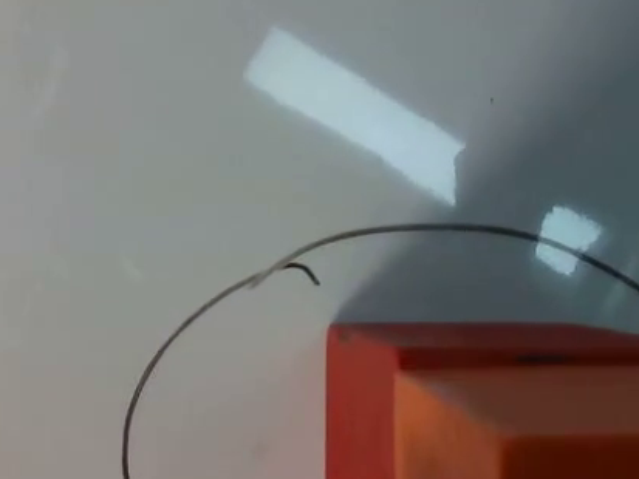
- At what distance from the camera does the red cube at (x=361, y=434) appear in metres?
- 0.153 m
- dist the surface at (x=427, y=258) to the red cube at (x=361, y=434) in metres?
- 0.050 m
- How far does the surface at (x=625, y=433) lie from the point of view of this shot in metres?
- 0.090 m
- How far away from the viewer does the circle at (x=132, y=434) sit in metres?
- 0.181 m
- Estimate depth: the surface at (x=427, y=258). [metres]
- 0.191 m
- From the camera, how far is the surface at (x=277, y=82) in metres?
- 0.187 m
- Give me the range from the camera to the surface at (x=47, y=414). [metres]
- 0.179 m
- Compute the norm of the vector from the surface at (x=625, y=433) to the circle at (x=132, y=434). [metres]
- 0.113 m
